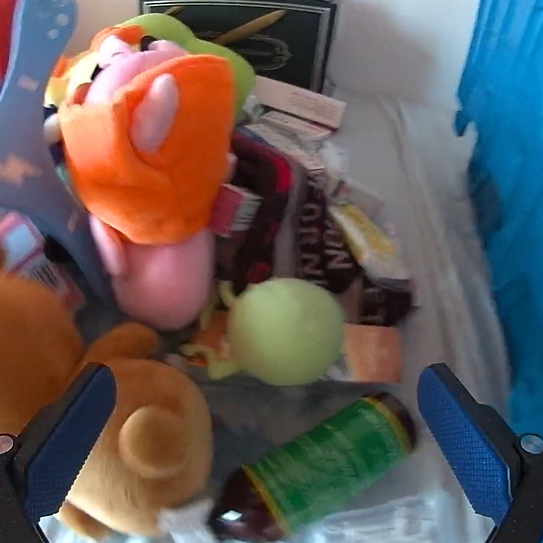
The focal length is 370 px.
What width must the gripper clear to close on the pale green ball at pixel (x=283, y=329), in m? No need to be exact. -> The pale green ball at pixel (x=283, y=329): about 0.07 metres.
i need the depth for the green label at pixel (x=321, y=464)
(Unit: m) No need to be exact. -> Somewhere near 0.17 metres.
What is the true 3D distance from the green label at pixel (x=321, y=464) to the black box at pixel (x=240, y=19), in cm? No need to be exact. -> 50 centimetres
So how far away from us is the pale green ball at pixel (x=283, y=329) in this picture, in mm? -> Around 193 millimetres.
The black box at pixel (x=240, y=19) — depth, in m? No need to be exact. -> 0.42 metres.
